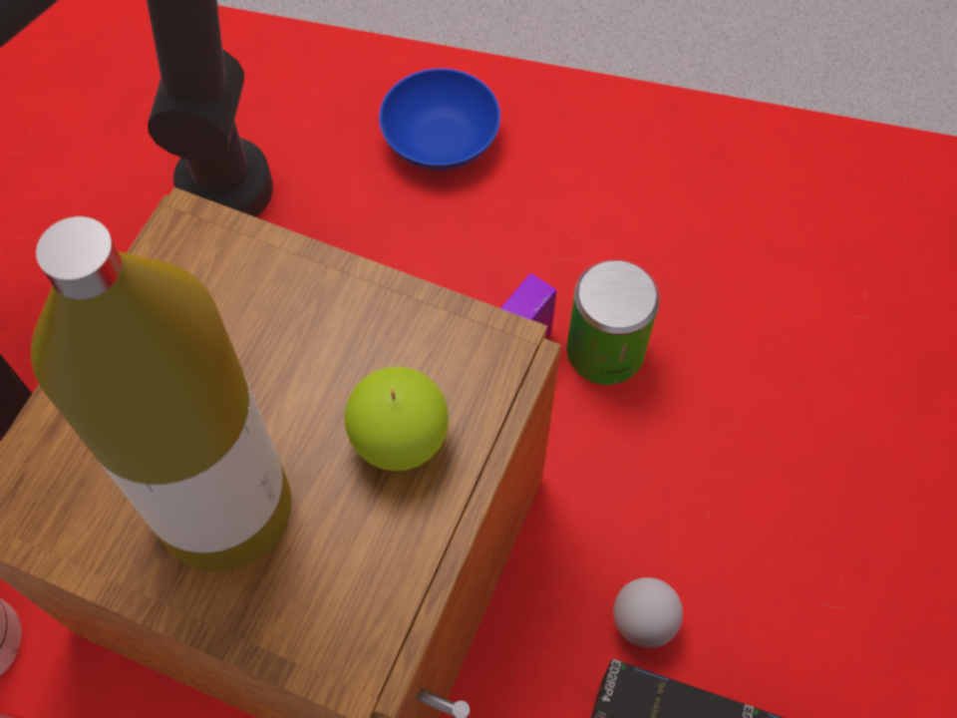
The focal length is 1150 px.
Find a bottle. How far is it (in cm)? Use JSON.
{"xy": [159, 397], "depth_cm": 51.6}
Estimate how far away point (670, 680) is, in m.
0.86
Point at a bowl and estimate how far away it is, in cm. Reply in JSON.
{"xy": [440, 119], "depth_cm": 120.9}
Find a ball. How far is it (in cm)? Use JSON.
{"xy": [648, 612], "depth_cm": 92.0}
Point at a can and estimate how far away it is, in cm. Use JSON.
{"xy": [611, 321], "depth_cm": 97.9}
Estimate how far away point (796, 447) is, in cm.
104.5
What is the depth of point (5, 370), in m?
0.98
